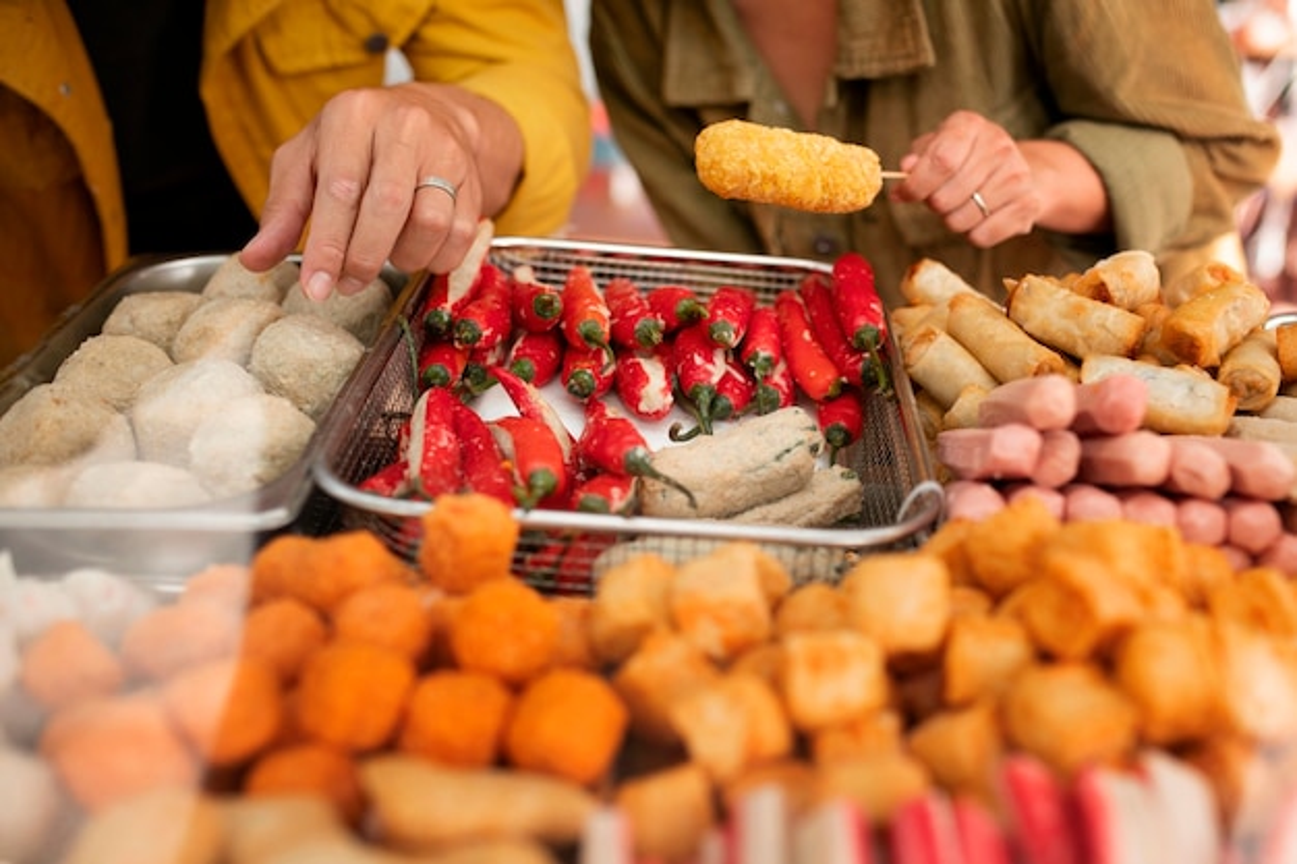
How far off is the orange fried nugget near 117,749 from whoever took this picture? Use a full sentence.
Relative to the camera, the orange fried nugget near 117,749 sits at a depth of 548 millimetres.
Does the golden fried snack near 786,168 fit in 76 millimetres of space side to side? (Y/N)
Y.
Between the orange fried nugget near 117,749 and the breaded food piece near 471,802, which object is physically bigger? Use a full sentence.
In actual size, the bigger of the orange fried nugget near 117,749 and the breaded food piece near 471,802 is the breaded food piece.
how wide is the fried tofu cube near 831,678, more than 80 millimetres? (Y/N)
N.
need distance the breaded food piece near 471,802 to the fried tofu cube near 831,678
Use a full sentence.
distance from the breaded food piece near 471,802 to the fried tofu cube near 831,678 is roughly 139 millimetres
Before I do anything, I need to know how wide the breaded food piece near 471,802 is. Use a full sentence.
For the breaded food piece near 471,802, the width is 25 millimetres.
